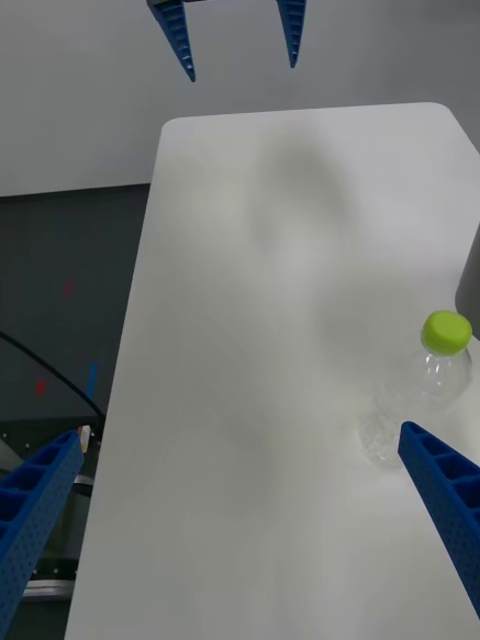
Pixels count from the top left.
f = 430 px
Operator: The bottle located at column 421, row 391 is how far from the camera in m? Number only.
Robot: 0.32
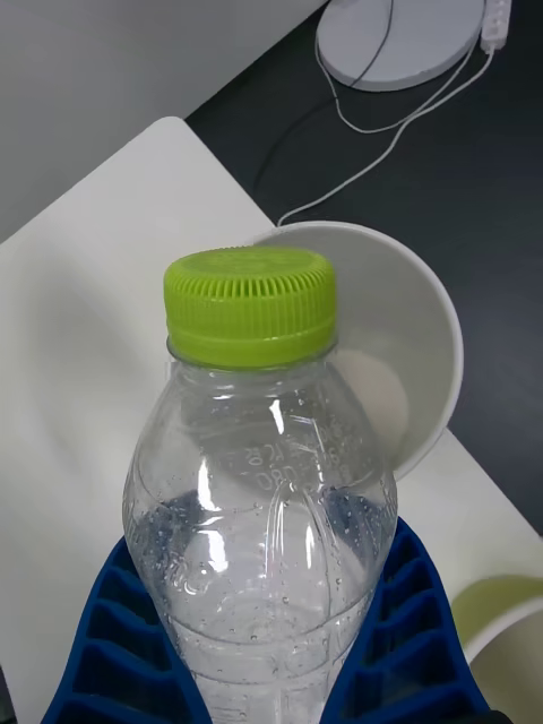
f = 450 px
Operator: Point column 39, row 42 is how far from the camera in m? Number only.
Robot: 1.30
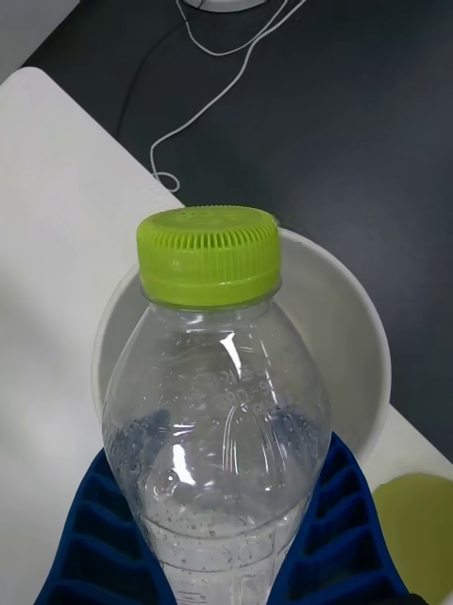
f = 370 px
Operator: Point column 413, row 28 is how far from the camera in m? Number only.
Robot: 1.27
